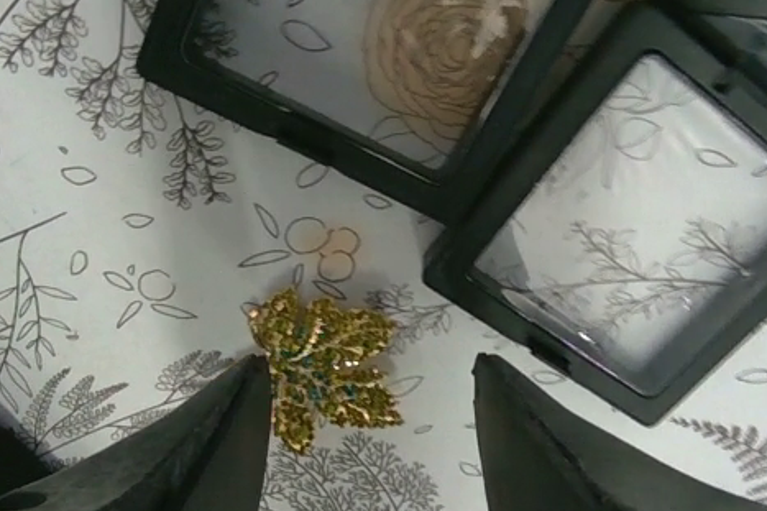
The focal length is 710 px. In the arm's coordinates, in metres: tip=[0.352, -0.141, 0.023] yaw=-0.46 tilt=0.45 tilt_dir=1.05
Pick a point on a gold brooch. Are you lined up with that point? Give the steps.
Gold brooch: pixel (317, 337)
Where the gripper would land: (369, 333)
Offset right in the image ≈ -0.012 m
Offset up in the image ≈ 0.000 m
Image right, in the arm's axes = (cos(yaw), sin(yaw)) = (cos(-0.46), sin(-0.46)) = (0.896, -0.444)
Image up, in the arm's axes = (-sin(yaw), cos(yaw)) = (0.444, 0.896)
Move = offset right · image right + offset up · image up = -0.012 · (0.896, -0.444) + 0.000 · (0.444, 0.896) = (-0.011, 0.005) m
Target = tip + move = (0.352, -0.141) + (-0.011, 0.005) = (0.341, -0.136) m
Length of the move = √((-0.011)² + 0.005²) = 0.012 m
Lined up (within 0.02 m)? 0.012 < 0.02, so yes
